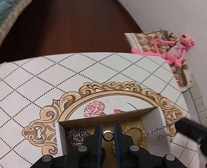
> Is the open cardboard box at (155, 118) nearer to the point the photo was taken from than the white table at (30, 88)? True or false?
true
> Is the surface at (172, 157) nearer to the point the photo was taken from than the surface at (38, 137)? True or false?
true
> Is the surface at (57, 26) nearer to the point the photo was taken from than the surface at (141, 94)? True or false?
false
> Is the surface at (55, 6) nearer to the point the photo was taken from than the surface at (155, 117)? True or false?
false
> Under 0.2 m from the camera, the surface at (138, 76)? True or false?
false
> How much is the distance from the open cardboard box at (155, 118) to the white table at (30, 88)? Answer in m. Digits only.
0.274
